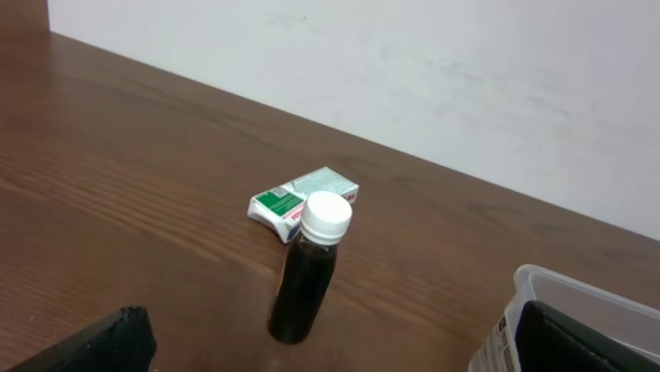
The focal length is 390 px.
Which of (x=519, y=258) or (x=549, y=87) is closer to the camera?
(x=519, y=258)

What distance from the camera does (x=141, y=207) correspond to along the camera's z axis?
0.349m

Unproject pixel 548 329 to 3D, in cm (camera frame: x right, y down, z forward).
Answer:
(4.3, 2.8, 7.5)

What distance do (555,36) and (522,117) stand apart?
114mm

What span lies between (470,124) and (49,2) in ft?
2.280

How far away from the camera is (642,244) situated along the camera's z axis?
590mm

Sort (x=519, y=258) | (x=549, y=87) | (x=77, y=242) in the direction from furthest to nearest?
(x=549, y=87), (x=519, y=258), (x=77, y=242)

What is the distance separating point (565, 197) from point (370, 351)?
1.574 ft

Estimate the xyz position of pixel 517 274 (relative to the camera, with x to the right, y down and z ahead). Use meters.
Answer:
(0.125, 0.059, 0.255)

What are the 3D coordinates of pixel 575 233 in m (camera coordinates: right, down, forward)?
(0.355, 0.070, 0.556)

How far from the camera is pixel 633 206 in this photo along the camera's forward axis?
598mm

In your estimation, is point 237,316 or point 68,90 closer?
point 237,316

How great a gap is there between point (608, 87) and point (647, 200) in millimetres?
203

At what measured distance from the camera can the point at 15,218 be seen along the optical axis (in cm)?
29.8

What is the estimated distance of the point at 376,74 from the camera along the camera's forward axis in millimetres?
570

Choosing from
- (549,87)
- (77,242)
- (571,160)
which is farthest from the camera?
(571,160)

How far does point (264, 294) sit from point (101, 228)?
5.80 inches

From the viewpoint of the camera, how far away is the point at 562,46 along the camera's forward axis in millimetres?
509

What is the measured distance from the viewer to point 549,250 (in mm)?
497

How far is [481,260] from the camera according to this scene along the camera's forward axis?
43.6cm

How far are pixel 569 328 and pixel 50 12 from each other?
802 mm

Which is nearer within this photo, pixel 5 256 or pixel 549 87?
pixel 5 256

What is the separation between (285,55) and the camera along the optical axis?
22.86 inches
